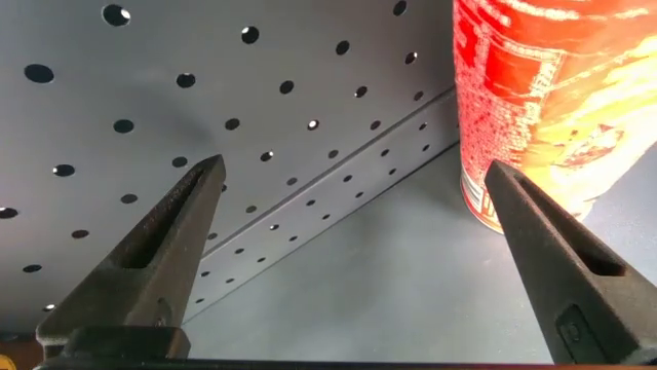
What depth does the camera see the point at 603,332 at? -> The camera is 7.1 cm from the point at 603,332.
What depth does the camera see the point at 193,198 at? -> The camera is 9.9 cm from the point at 193,198.
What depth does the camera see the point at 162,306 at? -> The camera is 8.0 cm from the point at 162,306.
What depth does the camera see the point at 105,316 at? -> The camera is 6.6 cm from the point at 105,316.
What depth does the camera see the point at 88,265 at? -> The camera is 14.6 cm from the point at 88,265.
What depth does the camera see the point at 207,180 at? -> The camera is 11.0 cm from the point at 207,180.
